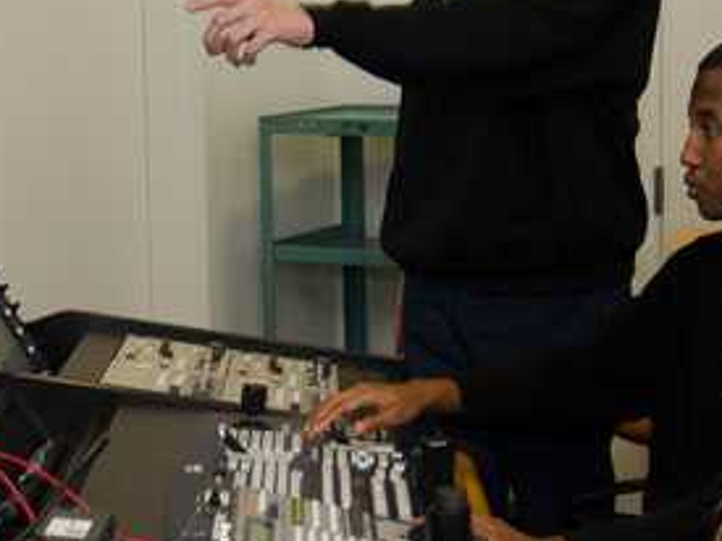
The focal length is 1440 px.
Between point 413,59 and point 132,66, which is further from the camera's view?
point 132,66

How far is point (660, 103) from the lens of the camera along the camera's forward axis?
3.46 meters

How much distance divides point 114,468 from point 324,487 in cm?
20

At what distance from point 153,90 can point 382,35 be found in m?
1.58

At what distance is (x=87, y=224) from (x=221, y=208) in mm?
368

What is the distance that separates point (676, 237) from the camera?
3317 mm

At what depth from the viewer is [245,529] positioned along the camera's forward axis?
1.15 m

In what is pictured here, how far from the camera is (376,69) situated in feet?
5.56

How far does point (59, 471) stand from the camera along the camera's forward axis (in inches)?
54.5

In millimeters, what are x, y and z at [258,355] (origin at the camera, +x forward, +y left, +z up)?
(1778, 126, -105)

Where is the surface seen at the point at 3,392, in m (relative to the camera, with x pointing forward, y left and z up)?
(1.44, 0.36, -0.12)

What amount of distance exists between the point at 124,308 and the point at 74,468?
6.03ft

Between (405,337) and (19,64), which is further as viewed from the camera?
(19,64)

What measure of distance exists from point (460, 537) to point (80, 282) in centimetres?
206

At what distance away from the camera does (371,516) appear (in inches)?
48.4

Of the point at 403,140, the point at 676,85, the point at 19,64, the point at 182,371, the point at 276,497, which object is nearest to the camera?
the point at 276,497

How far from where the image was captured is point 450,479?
1.36 metres

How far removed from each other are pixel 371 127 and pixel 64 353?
1.57 meters

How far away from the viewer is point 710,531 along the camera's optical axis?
1.70m

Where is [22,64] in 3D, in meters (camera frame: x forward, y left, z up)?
(2.77, 0.66, 0.40)

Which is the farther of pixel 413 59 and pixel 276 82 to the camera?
pixel 276 82

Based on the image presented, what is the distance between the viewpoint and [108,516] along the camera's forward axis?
1.10 metres

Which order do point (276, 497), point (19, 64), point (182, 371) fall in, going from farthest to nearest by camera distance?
1. point (19, 64)
2. point (182, 371)
3. point (276, 497)
